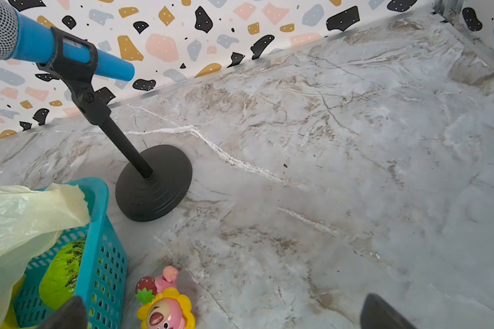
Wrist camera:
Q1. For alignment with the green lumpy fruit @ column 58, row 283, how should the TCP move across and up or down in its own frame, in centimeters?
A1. left by 16 cm, down by 14 cm

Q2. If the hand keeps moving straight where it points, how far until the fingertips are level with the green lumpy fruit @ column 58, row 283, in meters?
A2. about 0.12 m

